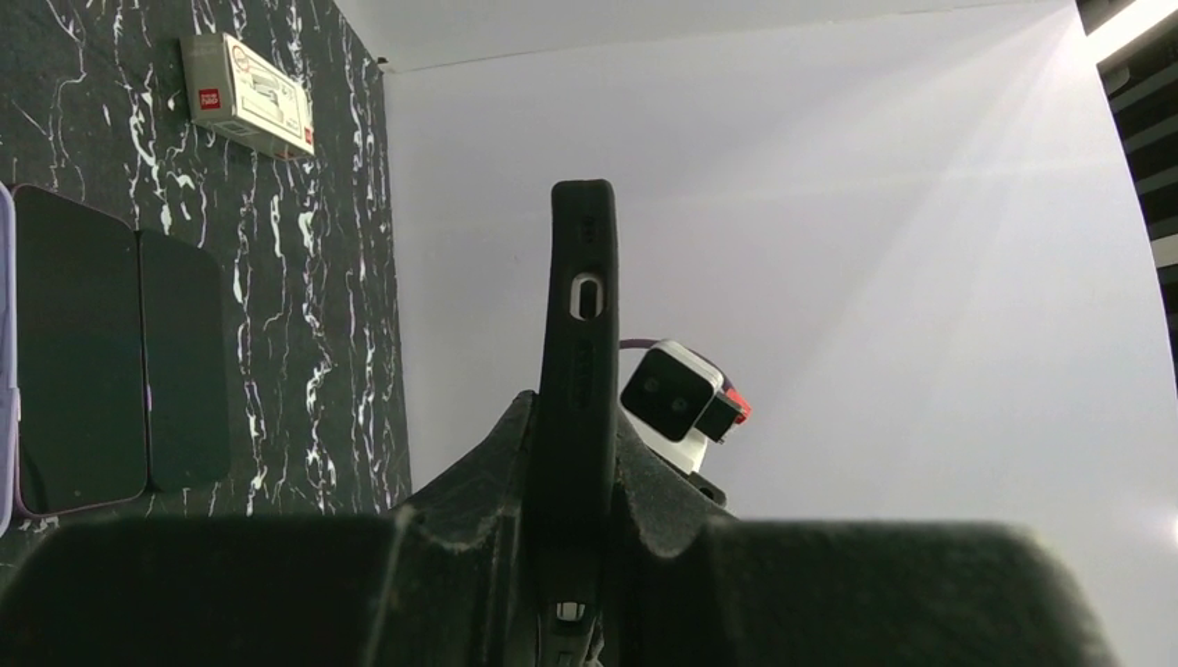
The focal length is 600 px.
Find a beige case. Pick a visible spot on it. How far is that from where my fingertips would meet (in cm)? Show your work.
Where the fingertips would meet: at (568, 410), depth ≈ 14.9 cm
Beige case: at (247, 103), depth ≈ 40.4 cm
Forward = object depth - fingertip depth = 40.4 - 14.9 = 25.5 cm
Right of the fingertips ≈ -22.2 cm
Down from the fingertips ≈ -17.8 cm
Straight-line distance = √(forward² + right² + down²) = √(25.5² + (-22.2)² + (-17.8)²) = 38.2 cm
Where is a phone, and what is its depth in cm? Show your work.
Location: (79, 339)
Opposite edges: (78, 203), (81, 508)
Size in the image = √((81 - 78)² + (508 - 203)²) = 305 px
Real size ≈ 14.5 cm
Depth = focal length · real size / size in the image = 600 · 14.5 / 305 = 28.5 cm
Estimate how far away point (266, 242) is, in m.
0.469
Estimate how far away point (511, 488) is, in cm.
9.0
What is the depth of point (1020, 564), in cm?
3.3
